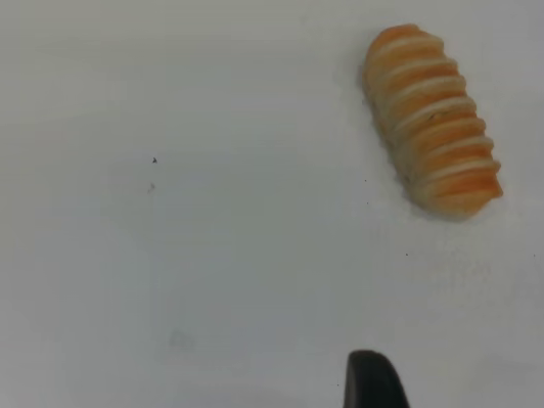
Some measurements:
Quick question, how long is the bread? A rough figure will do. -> Measured along its longest side, the bread is about 15 cm.
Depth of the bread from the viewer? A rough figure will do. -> The depth of the bread is 42 cm.
